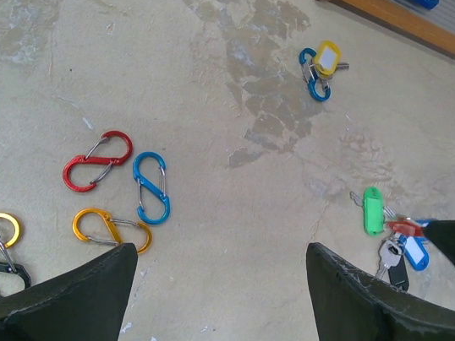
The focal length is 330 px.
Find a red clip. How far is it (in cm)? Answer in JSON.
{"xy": [88, 159], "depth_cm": 21.6}
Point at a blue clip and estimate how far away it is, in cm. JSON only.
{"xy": [143, 181], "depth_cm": 22.8}
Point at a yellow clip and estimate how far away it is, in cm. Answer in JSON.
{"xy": [109, 221], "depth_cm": 21.8}
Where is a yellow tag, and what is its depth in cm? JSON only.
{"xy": [329, 53], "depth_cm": 31.1}
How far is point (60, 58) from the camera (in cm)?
21.9
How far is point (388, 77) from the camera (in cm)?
35.3
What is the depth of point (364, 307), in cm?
8.2
